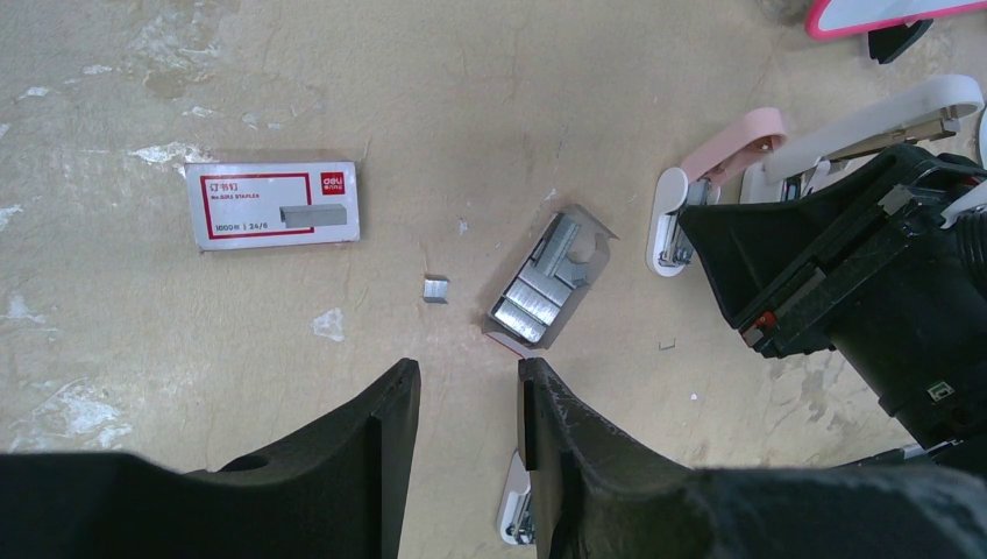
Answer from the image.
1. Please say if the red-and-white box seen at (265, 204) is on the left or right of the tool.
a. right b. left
b
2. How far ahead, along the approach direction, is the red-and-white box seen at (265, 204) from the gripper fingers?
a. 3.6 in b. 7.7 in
a
